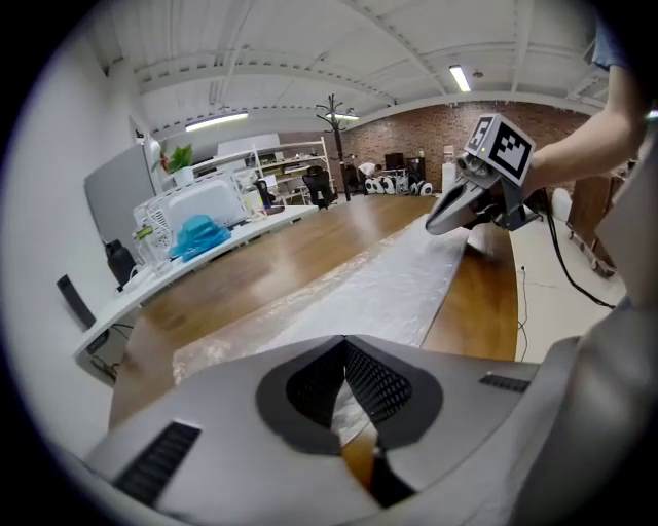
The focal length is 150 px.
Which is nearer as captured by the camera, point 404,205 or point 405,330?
point 405,330

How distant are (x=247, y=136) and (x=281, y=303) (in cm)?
476.8

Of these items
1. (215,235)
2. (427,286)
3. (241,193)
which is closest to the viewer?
(427,286)

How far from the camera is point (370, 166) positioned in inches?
153.75

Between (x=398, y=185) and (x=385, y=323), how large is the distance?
12.891 feet

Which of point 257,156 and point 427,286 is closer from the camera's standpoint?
point 427,286

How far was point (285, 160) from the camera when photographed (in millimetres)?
3193

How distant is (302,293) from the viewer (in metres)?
0.209

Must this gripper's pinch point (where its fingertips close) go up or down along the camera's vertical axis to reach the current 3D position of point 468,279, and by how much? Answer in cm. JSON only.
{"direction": "up", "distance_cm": 2.5}

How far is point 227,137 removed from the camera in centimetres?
259.8

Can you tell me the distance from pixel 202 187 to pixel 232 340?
0.629m

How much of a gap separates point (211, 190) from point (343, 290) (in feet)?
2.136

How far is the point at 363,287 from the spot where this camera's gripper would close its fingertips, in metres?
0.095

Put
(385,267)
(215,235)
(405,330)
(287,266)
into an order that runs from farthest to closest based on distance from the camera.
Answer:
(215,235), (287,266), (385,267), (405,330)

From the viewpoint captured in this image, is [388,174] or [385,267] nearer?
[385,267]

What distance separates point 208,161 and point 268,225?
3.361 metres

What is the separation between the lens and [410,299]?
16.8cm

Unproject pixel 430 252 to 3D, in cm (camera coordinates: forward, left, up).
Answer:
(24.2, -15.1, 1.0)

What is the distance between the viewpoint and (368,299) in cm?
18.1

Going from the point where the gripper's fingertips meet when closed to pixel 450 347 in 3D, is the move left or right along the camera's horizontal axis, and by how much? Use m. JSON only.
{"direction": "right", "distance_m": 0.088}

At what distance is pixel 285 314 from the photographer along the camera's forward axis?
0.178 metres

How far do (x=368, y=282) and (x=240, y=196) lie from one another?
66.8 centimetres

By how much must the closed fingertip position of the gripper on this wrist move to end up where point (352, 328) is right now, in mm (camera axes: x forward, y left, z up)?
(40, -4, -18)

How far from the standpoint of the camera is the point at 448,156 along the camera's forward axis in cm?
304.4

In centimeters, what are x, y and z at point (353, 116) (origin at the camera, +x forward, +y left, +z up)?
(325.4, -32.5, 376.8)

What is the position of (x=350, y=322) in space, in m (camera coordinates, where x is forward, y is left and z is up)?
(0.157, -0.010, -0.068)

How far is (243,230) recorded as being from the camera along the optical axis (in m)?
0.522
